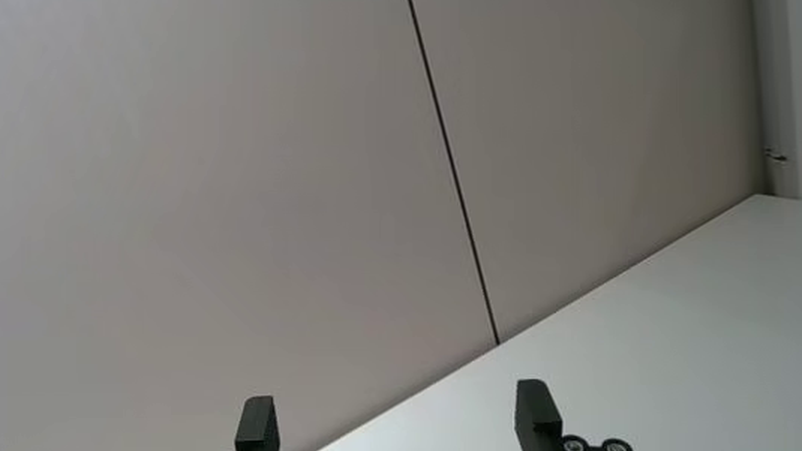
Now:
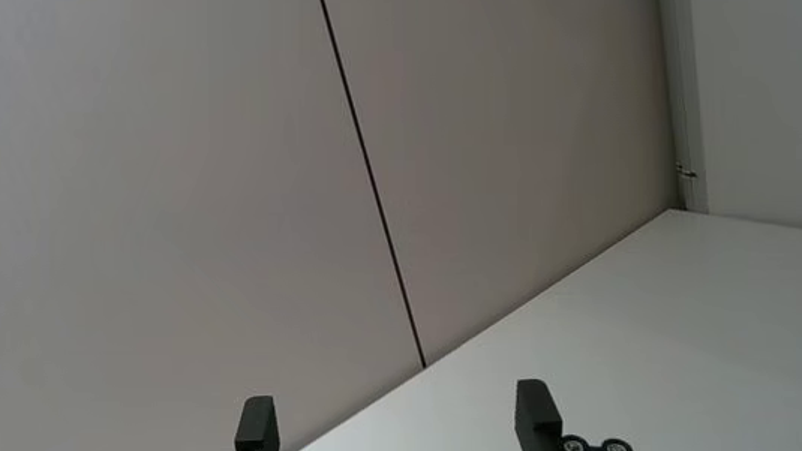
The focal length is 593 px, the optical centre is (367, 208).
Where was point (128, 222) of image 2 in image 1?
[226, 197]
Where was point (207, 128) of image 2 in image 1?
[297, 110]
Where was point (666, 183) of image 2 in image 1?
[753, 167]
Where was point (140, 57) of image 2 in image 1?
[238, 45]
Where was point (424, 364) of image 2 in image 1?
[498, 341]
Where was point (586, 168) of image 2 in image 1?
[667, 151]
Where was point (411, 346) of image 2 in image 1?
[485, 323]
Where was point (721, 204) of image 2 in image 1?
out of view
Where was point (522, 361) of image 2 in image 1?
[596, 341]
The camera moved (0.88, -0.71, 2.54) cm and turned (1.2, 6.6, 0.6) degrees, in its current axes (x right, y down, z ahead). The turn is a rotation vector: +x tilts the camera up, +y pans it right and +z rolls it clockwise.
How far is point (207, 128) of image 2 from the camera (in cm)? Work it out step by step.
In image 1: (297, 110)
Lens distortion: small
Without the rotation = (297, 110) rotated by (-1.2, -6.6, -0.6) degrees = (226, 122)
Parallax in x = 226 - 207 = 19 px
Pixels from centre = 226 - 367 = -141 px
Depth = (focal length × move right - pixels from centre × move ahead) / parallax = (593 × 0.88 - (-141) × 2.54) / 19 = (521.84 - (-358.14)) / 19 = 879.98 / 19 = 46.3 cm
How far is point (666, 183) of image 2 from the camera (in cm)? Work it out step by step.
In image 1: (753, 167)
Lens distortion: small
Without the rotation = (753, 167) rotated by (-1.2, -6.6, -0.6) degrees = (661, 178)
Parallax in x = 661 - 666 = -5 px, too small to triangulate
Depth ≈ 77.5 cm
